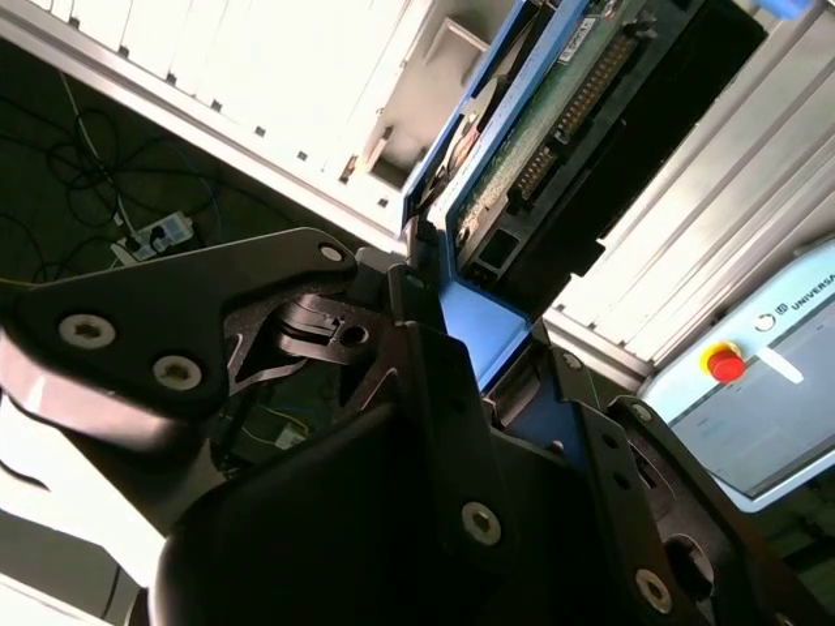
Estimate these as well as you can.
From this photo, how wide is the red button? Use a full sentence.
The breadth of the red button is about 1.1 inches.
